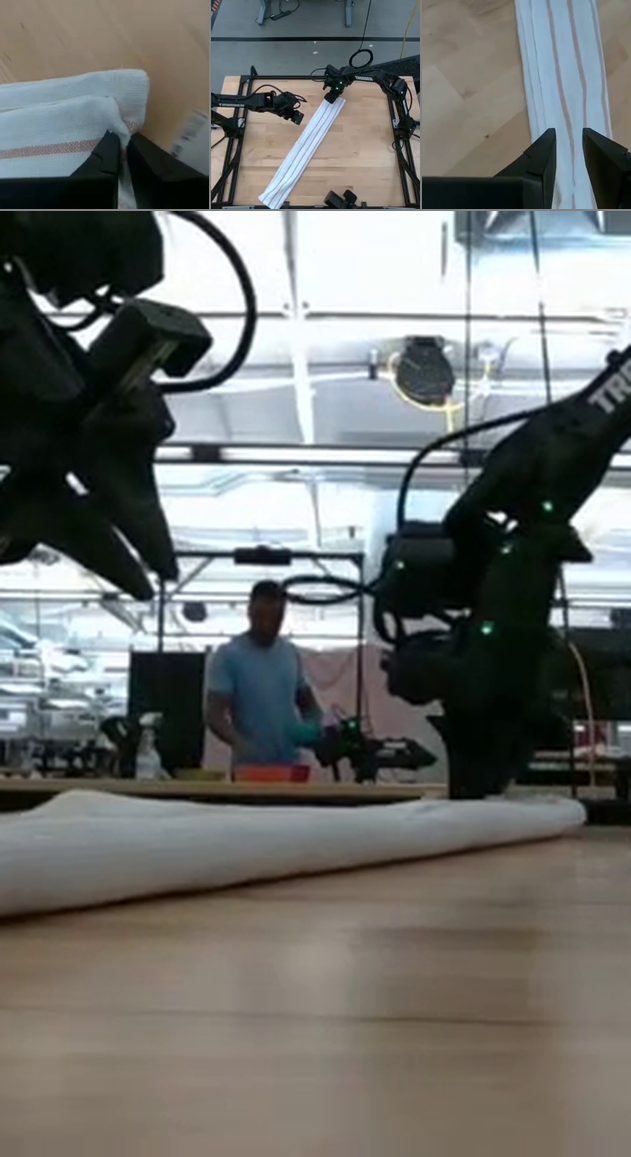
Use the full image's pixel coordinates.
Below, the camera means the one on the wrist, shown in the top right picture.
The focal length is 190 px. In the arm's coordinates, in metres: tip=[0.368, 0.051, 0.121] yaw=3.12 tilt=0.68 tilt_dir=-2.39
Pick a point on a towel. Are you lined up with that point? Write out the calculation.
Towel: pixel (566, 70)
Spot straight below the gripper: (506, 132)
Offset right in the picture ≈ 0.080 m
Offset up in the picture ≈ 0.084 m
Picture right, in the arm's axes = (cos(yaw), sin(yaw)) = (cos(3.12), sin(3.12)) = (-1.000, 0.022)
Picture up, in the arm's axes = (-sin(yaw), cos(yaw)) = (-0.022, -1.000)
Move = offset right * picture right + offset up * picture up = 0.080 * (-1.000, 0.022) + 0.084 * (-0.022, -1.000) = (-0.082, -0.082) m
Goal = tip + move = (0.368, 0.051) + (-0.082, -0.082) = (0.286, -0.031) m
Distance to move = sqrt((-0.082)^2 + (-0.082)^2) = 0.116 m
Lined up (within 0.02 m)? 0.116 >= 0.02, so no
